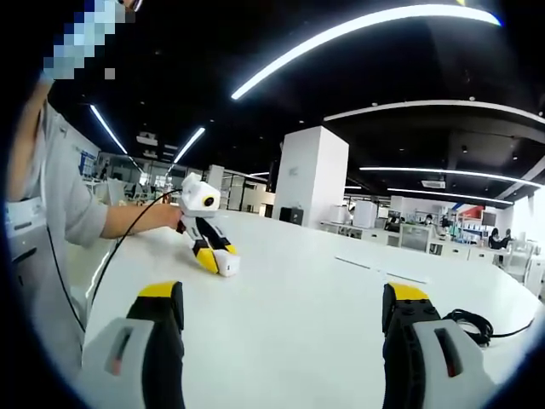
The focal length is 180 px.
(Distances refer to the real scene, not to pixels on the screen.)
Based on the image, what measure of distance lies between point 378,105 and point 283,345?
10.204 feet

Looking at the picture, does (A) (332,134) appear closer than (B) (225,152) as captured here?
Yes

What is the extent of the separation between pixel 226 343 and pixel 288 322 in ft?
0.268

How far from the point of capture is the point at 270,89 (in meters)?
2.548

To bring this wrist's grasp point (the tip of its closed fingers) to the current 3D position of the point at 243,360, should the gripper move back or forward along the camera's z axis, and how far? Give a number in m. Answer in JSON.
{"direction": "back", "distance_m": 0.019}

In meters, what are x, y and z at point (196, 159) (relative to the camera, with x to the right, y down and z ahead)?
(-2.914, -1.637, 5.437)

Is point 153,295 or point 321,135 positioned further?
point 321,135

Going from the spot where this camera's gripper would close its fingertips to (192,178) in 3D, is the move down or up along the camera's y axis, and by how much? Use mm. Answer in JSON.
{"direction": "up", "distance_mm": 116}

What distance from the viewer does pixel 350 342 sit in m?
0.144

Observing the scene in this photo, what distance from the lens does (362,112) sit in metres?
2.546

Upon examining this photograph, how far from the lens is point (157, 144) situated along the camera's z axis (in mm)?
4712

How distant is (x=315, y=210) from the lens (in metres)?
3.247

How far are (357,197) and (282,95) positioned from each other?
13.260ft

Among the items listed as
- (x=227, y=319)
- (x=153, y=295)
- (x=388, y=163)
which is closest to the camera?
(x=153, y=295)

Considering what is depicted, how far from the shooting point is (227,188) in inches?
218.62

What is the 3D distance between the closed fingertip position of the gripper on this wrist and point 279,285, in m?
0.182

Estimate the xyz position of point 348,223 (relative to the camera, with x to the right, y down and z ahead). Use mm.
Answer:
(1077, 251, 2803)

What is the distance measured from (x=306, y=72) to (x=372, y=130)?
185.7 centimetres

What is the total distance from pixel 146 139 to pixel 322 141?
548.2cm

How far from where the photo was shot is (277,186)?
3.980 metres

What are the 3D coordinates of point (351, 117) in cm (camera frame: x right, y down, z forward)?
(127.8, -169.9, 288.4)

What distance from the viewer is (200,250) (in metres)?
0.285

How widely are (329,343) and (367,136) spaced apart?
13.317 feet

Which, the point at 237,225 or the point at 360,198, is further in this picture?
the point at 360,198

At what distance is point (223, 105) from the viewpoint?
3.055m

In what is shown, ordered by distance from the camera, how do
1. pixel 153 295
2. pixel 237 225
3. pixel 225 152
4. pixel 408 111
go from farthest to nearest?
1. pixel 225 152
2. pixel 408 111
3. pixel 237 225
4. pixel 153 295

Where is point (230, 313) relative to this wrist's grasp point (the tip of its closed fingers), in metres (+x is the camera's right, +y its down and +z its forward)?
(-0.073, 0.069, 0.052)
